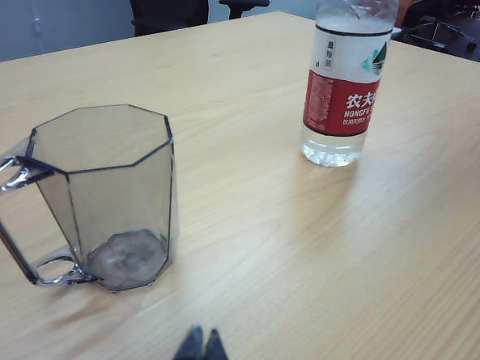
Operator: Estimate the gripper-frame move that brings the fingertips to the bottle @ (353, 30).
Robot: Right by 9.6 centimeters, up by 5.2 centimeters, forward by 25.6 centimeters
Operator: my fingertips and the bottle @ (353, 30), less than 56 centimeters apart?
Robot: Yes
